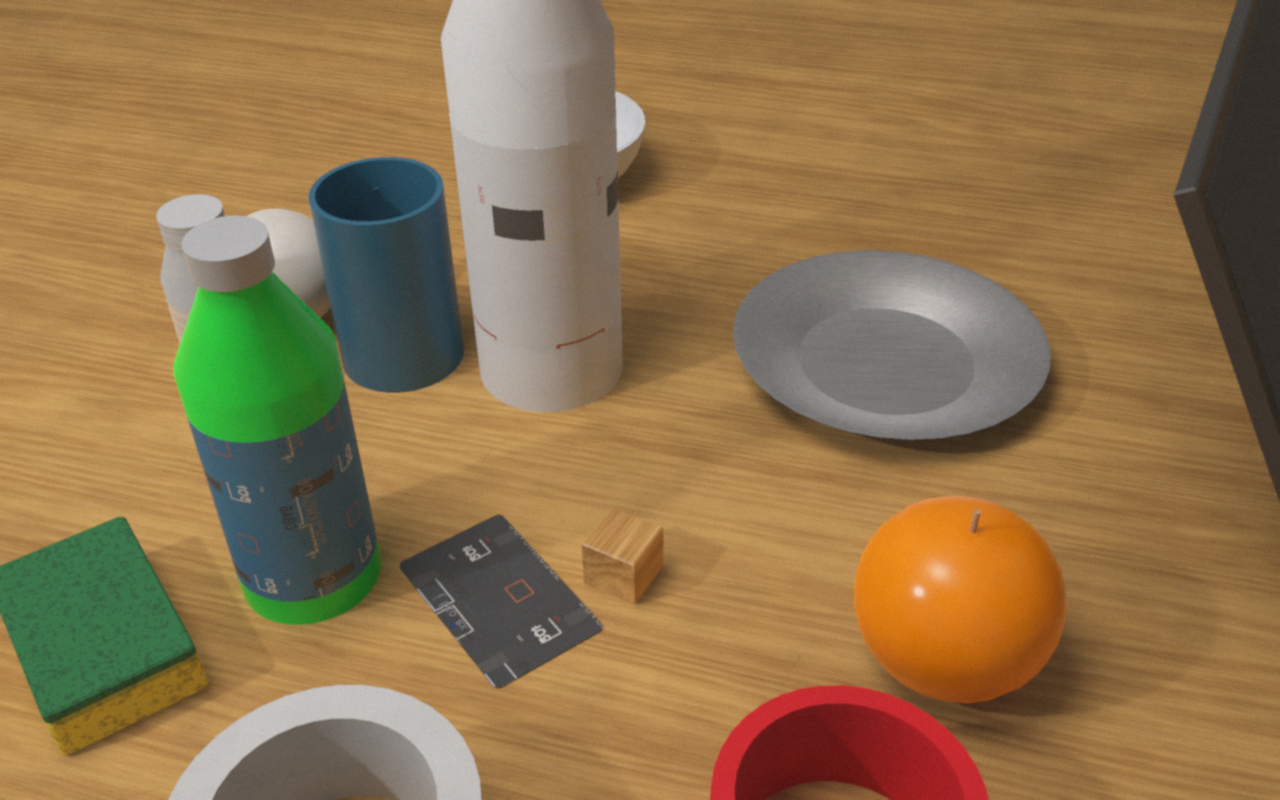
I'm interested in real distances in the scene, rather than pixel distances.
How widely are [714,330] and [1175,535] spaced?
0.26 m

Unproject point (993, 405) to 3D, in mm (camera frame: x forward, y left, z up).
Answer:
(621, -174, -3)

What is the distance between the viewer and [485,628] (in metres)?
0.53

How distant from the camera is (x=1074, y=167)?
0.83m

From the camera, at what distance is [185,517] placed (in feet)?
1.93

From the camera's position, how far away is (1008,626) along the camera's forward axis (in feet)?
1.50

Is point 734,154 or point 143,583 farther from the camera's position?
point 734,154

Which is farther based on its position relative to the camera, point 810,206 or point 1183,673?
point 810,206

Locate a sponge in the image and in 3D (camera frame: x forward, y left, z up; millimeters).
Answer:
(96, 634), at (499, 215, -93)

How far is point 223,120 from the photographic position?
2.931ft

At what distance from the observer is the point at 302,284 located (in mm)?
660

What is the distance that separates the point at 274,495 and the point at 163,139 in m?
0.48

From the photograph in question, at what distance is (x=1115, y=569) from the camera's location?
556 millimetres

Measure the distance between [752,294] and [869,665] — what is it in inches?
9.48

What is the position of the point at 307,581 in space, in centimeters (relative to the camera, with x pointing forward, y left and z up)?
(52.1, 13.8, -7.5)

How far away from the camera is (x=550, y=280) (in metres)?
0.59

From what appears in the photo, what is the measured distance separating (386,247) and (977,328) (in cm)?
31.5

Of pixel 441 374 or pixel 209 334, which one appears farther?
pixel 441 374

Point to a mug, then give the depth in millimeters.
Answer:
[389,272], 609 millimeters
